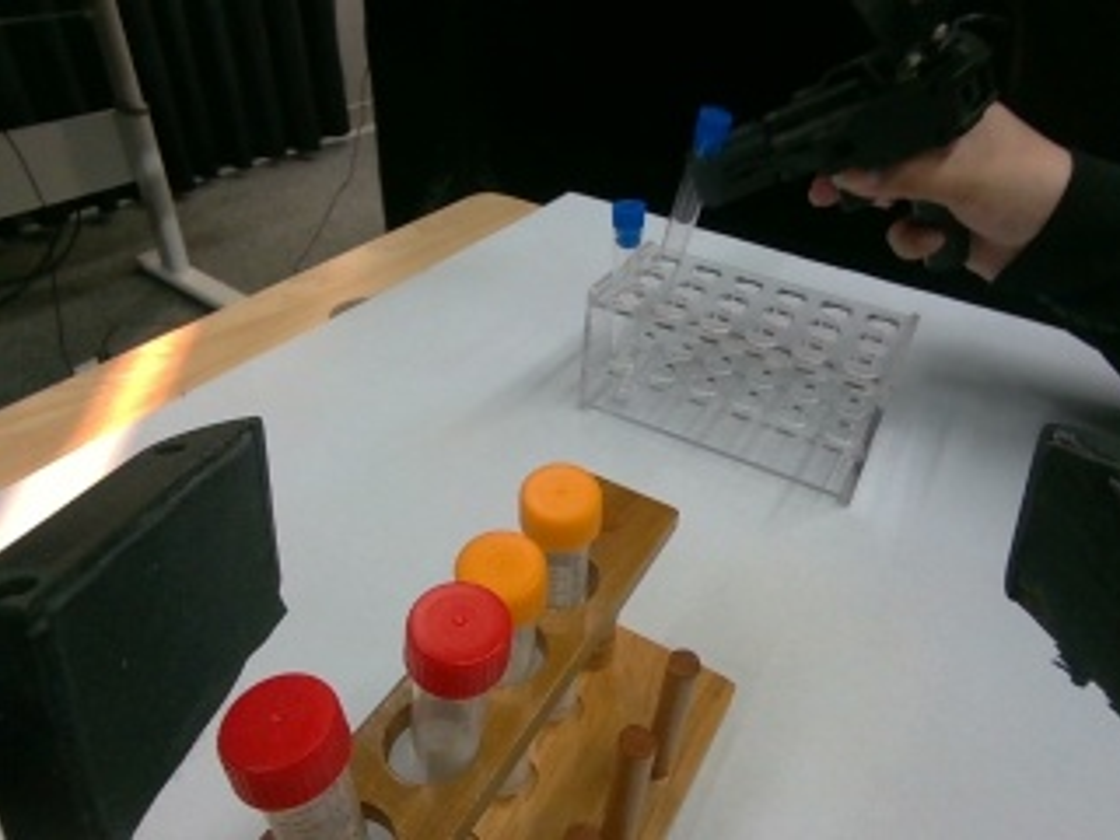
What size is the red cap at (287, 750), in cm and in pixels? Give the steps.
True size ≈ 2.1 cm
Opposite edges: (262, 685), (307, 799)
Size in pixels = sqrt((307 - 262)^2 + (799 - 685)^2) = 123 px
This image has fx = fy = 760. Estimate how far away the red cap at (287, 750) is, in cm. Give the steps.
Distance = focal length * true size / size in pixels = 760 * 2.1 / 123 = 13.0 cm
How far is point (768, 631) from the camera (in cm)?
31.3
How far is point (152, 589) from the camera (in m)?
0.068
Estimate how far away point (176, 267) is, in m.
1.741
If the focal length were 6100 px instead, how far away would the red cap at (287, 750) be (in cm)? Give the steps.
Distance = focal length * true size / size in pixels = 6100 * 2.1 / 123 = 104.1 cm
